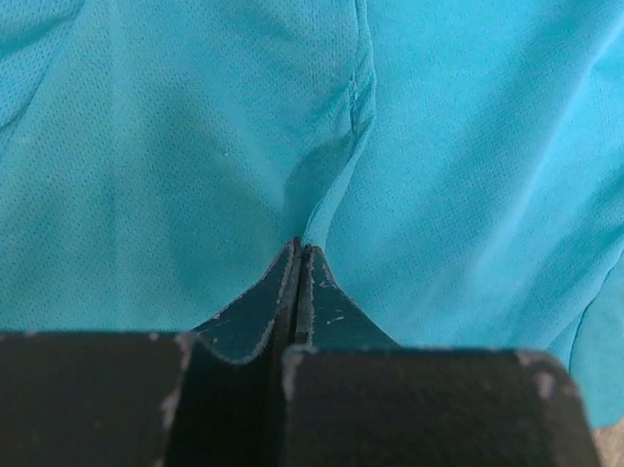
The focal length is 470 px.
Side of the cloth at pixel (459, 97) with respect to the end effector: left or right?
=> Right.
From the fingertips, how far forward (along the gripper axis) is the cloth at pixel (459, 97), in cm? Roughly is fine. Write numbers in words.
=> Six centimetres.
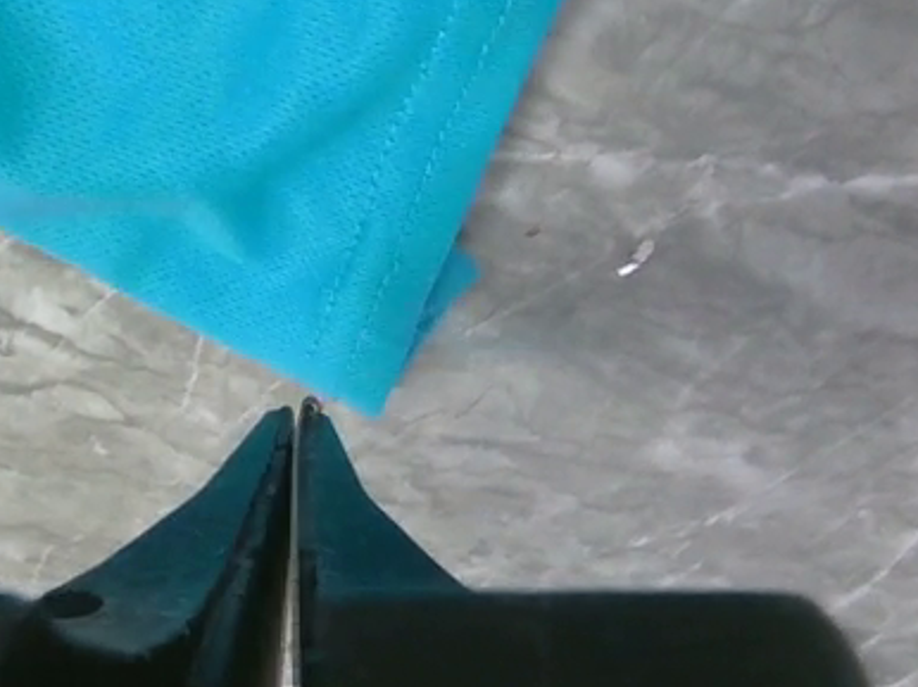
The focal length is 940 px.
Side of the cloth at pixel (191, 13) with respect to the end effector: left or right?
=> Left.
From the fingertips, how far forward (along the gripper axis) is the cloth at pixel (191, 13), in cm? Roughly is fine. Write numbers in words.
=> Six centimetres.
